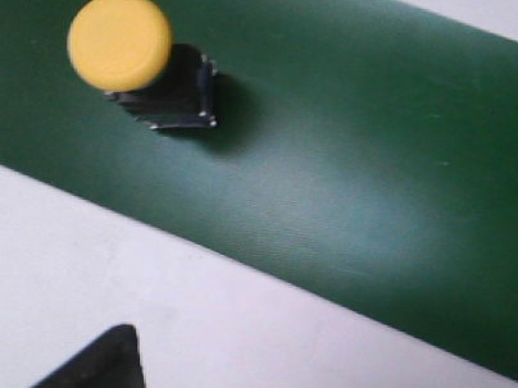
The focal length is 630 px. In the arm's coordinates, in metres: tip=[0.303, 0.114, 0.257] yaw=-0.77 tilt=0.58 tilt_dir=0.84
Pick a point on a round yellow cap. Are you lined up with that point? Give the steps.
Round yellow cap: at (119, 41)
Going straight down, the gripper lands at: (369, 345)
Gap right in the image ≈ -0.083 m
Gap up in the image ≈ 0.107 m
Image right, in the arm's axes = (cos(yaw), sin(yaw)) = (cos(-0.77), sin(-0.77)) = (0.718, -0.696)
Image up, in the arm's axes = (-sin(yaw), cos(yaw)) = (0.696, 0.718)
Move = gap right × image right + gap up × image up = -0.083 × (0.718, -0.696) + 0.107 × (0.696, 0.718) = (0.015, 0.135) m
New position = tip + move = (0.303, 0.114) + (0.015, 0.135) = (0.318, 0.249) m
Distance to move = √(0.015² + 0.135²) = 0.136 m
Lined up (within 0.02 m)? 0.136 ≥ 0.02, so no
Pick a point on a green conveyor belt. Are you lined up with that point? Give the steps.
Green conveyor belt: at (449, 179)
Going straight down, the gripper lands at: (369, 345)
Gap right in the image ≈ 0.039 m
Gap up in the image ≈ 0.074 m
Image right, in the arm's axes = (cos(yaw), sin(yaw)) = (cos(-0.77), sin(-0.77)) = (0.718, -0.696)
Image up, in the arm's axes = (-sin(yaw), cos(yaw)) = (0.696, 0.718)
Move = gap right × image right + gap up × image up = 0.039 × (0.718, -0.696) + 0.074 × (0.696, 0.718) = (0.080, 0.026) m
New position = tip + move = (0.303, 0.114) + (0.080, 0.026) = (0.383, 0.140) m
Distance to move = √(0.080² + 0.026²) = 0.084 m
Lined up (within 0.02 m)? 0.084 ≥ 0.02, so no
